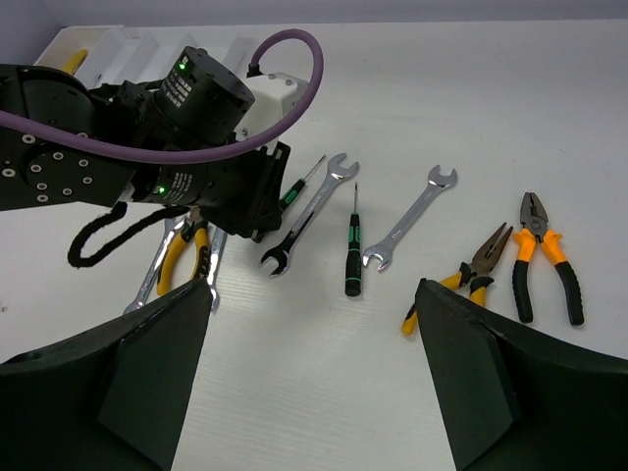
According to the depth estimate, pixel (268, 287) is 42.3 centimetres from the camera.
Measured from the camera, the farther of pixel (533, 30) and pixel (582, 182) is pixel (533, 30).
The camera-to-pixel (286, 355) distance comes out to 38.3 centimetres.
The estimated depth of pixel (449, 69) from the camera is 52.8 centimetres.
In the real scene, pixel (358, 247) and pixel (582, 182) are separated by 25.1 centimetres, point to point.
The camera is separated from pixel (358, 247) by 41.5 centimetres.
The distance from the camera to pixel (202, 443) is 35.9 centimetres.
